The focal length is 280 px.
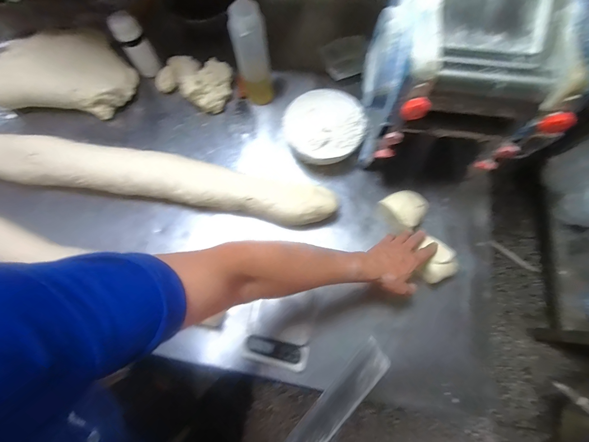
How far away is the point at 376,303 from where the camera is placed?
622mm

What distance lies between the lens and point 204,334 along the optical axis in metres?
0.60

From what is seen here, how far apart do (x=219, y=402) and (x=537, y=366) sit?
4.758 feet

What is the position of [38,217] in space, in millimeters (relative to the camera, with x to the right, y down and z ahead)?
(-678, -10, 740)

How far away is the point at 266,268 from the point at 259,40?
1.791 feet

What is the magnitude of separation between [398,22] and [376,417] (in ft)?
4.88

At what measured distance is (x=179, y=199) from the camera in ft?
2.15

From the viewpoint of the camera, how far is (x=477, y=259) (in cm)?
64.4

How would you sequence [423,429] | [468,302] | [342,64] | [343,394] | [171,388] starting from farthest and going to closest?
1. [423,429]
2. [342,64]
3. [171,388]
4. [468,302]
5. [343,394]

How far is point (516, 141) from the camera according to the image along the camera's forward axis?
1.669 ft

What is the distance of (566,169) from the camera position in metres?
1.33

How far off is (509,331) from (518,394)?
0.28 metres

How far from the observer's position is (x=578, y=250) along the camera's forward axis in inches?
49.27

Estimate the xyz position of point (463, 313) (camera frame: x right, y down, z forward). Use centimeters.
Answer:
(36.8, 20.2, 61.1)

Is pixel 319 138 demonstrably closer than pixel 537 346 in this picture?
Yes

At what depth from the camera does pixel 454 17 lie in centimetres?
45.8

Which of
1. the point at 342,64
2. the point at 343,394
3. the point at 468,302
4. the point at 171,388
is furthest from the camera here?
the point at 342,64

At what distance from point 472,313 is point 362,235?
0.29 m

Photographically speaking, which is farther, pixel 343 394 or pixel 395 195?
pixel 395 195

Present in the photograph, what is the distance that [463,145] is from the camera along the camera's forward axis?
2.366ft

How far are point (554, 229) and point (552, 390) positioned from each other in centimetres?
72.8

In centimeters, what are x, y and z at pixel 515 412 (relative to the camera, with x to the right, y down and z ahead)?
(102.3, 88.3, 129.2)
